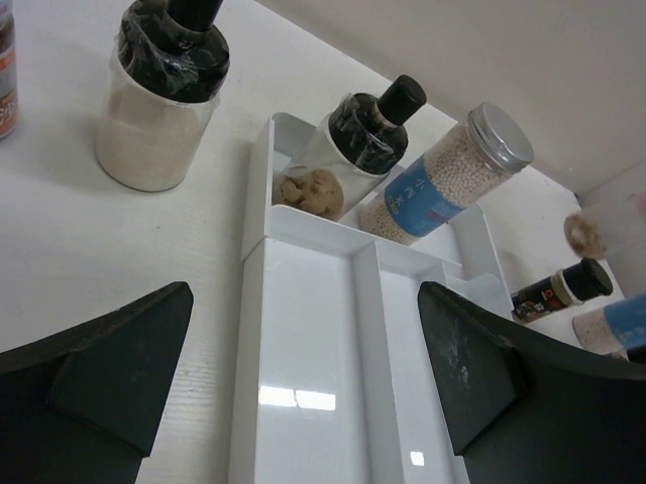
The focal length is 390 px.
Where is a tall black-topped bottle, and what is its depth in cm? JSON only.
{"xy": [169, 65], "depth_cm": 19.9}
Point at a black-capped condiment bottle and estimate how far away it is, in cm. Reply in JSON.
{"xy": [575, 284], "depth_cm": 38.1}
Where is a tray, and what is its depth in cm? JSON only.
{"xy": [337, 403], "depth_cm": 27.6}
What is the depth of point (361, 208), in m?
0.40
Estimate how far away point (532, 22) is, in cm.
53.8
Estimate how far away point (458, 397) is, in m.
0.11
